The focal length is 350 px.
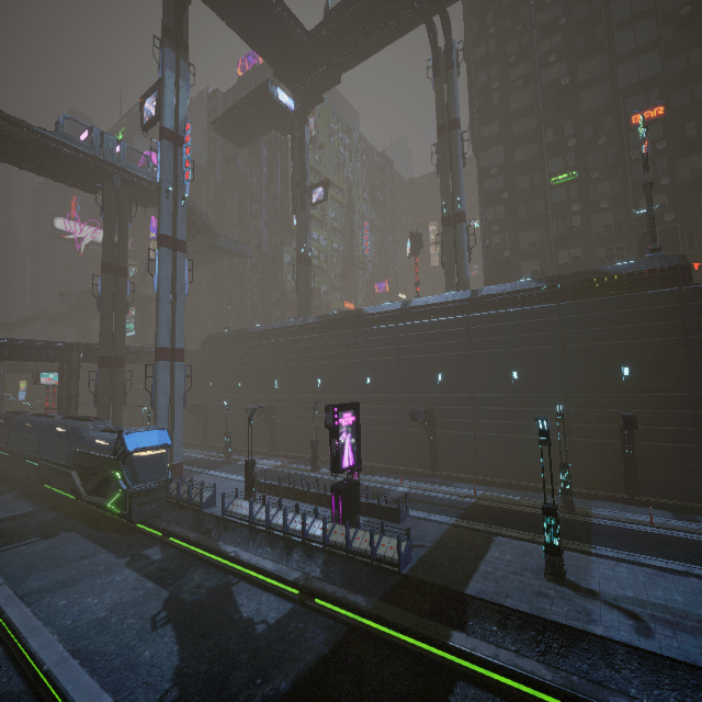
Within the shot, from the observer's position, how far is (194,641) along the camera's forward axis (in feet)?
37.2

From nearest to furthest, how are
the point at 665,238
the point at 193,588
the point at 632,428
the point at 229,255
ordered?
1. the point at 193,588
2. the point at 632,428
3. the point at 665,238
4. the point at 229,255

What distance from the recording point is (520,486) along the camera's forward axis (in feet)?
75.2

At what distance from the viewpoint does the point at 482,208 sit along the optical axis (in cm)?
3625

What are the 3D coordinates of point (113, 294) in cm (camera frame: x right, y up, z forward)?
(-2332, 555, 3447)

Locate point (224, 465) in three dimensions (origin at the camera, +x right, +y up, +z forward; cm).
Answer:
(-1132, -1024, 3136)

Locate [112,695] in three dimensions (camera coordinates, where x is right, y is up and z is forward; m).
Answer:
(-5.81, -8.41, 8.55)

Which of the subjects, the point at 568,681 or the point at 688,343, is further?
the point at 688,343

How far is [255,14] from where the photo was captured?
3250 cm

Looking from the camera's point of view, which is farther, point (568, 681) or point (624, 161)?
point (624, 161)

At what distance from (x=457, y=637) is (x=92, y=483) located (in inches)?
856

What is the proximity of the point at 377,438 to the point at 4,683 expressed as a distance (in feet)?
79.4

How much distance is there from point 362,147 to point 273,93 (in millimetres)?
40870

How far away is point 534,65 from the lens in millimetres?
35562

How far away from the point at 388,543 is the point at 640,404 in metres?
17.4

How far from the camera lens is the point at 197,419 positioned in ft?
150

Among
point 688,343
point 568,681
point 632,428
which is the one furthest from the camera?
point 688,343

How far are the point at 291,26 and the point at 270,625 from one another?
46435mm

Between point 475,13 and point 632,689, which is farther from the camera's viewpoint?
point 475,13

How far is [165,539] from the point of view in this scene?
18.5m

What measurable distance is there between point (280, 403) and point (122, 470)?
18810 millimetres

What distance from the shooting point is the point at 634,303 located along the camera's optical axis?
2106cm

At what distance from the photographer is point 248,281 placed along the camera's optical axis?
2328 inches
